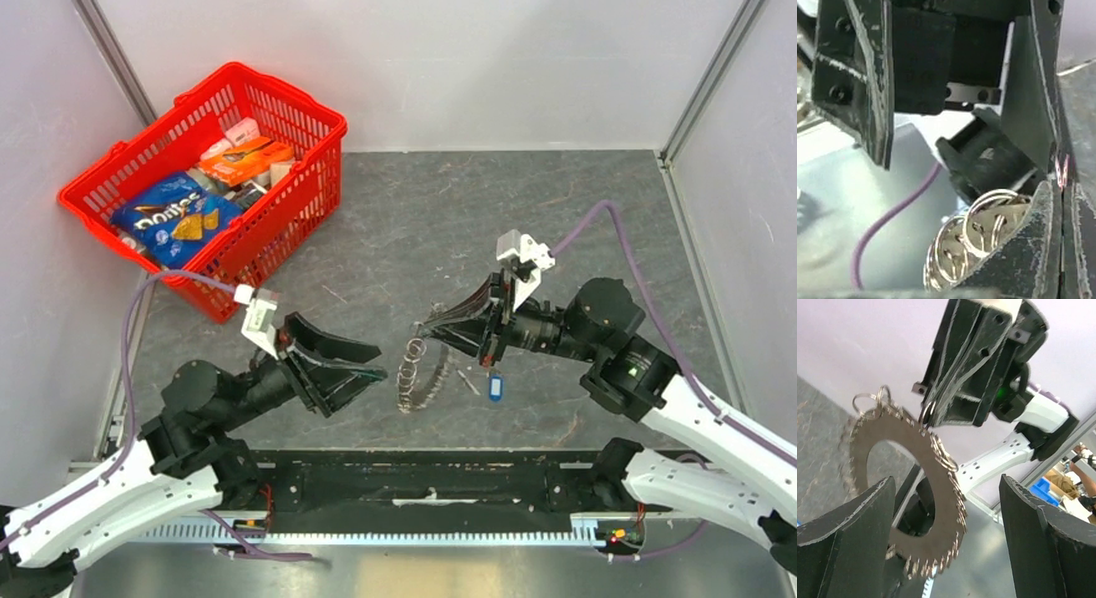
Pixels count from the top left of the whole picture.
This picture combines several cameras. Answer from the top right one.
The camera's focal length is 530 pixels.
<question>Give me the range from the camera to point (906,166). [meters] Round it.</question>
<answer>The camera is 0.78 m from point (906,166).</answer>
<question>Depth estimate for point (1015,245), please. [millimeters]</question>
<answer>Point (1015,245) sits about 99 mm away.</answer>
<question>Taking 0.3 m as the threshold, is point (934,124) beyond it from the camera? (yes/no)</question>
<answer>Yes</answer>
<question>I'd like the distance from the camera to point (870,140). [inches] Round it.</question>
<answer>About 8 in.</answer>
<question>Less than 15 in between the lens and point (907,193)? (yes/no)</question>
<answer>No</answer>
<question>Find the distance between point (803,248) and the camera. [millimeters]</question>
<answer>Its depth is about 764 mm.</answer>
